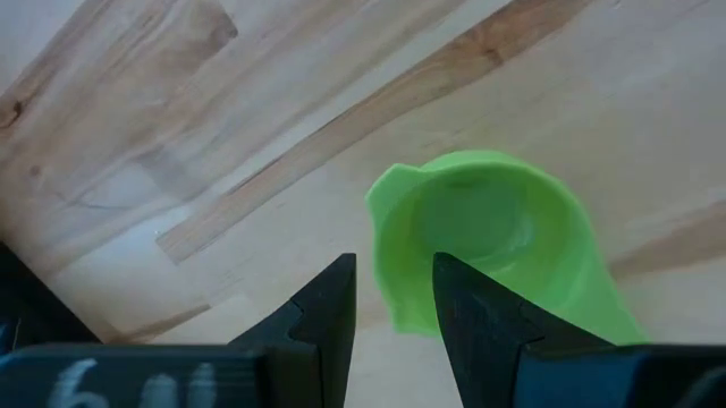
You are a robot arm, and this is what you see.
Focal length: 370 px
Prompt: The green cup at pixel 498,249 is how far from the camera? In cm, please.
Response: Estimated at 13.6 centimetres.

Prompt: Less than 17 centimetres from the camera: is that where pixel 430,320 is? (yes/no)
Response: yes

Prompt: does pixel 95,137 sit further than 10 centimetres away from the lens
(yes/no)
Response: yes

Prompt: For this image, determine the depth of pixel 140,306. In cm, please.
Response: Its depth is about 19.8 centimetres.

Prompt: How far from the camera would you say pixel 499,339 is? In cm, please.
Response: It's roughly 6.6 centimetres from the lens.

Prompt: Quick one: depth of pixel 330,231? In cm, please.
Response: Pixel 330,231 sits about 16.0 centimetres away.

Prompt: Please tell me the depth of pixel 193,67 as seen from the camera. In cm, please.
Response: About 14.1 centimetres from the camera.

Prompt: depth from camera for pixel 626,228
In cm, please.
Response: 13.7 centimetres from the camera.

